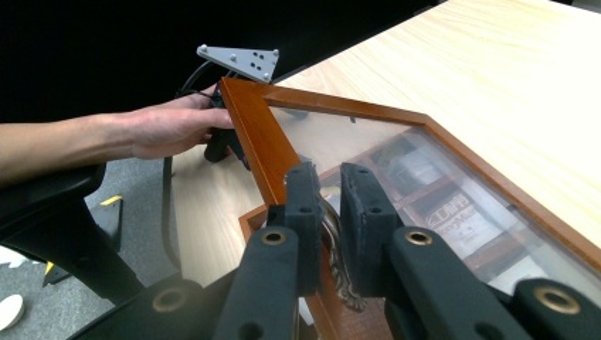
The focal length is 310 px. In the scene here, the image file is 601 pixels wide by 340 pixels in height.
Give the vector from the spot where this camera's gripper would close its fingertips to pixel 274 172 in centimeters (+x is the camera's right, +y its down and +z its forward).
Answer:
(-2.1, -0.5, 3.7)

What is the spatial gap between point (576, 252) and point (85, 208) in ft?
1.694

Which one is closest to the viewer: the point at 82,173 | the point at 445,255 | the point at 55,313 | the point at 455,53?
the point at 445,255

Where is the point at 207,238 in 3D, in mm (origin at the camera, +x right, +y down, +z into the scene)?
(-105, 79, 351)

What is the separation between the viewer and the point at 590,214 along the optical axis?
0.248 m

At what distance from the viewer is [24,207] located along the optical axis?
33.9cm

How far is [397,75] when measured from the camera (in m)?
0.440

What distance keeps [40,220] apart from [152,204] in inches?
51.08

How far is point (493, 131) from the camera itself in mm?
328

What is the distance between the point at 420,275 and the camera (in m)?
0.060

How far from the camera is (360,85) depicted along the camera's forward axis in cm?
45.0

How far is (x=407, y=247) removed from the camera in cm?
6.8

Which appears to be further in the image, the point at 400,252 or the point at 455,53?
the point at 455,53

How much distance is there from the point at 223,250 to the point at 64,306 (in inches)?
57.10

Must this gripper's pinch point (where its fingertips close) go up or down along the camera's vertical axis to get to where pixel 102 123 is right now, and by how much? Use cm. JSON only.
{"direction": "up", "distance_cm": 5.6}

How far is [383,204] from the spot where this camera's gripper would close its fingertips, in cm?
3.4

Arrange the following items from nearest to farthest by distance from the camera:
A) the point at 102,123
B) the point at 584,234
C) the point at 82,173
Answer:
the point at 584,234 → the point at 102,123 → the point at 82,173

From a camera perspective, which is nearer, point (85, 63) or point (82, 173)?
point (82, 173)

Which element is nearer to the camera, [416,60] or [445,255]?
[445,255]

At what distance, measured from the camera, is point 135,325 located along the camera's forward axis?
0.171ft

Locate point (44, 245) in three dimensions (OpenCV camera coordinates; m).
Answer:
(-0.337, 0.101, 0.404)

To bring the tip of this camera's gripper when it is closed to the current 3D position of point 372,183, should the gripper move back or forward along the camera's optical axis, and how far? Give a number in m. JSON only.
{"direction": "back", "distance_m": 0.021}

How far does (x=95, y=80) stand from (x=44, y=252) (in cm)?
36.8

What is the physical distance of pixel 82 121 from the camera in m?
0.336

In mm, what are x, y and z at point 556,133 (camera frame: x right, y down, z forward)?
(254, -36, 303)

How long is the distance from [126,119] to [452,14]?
505 mm

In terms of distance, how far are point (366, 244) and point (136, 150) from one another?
0.337 meters
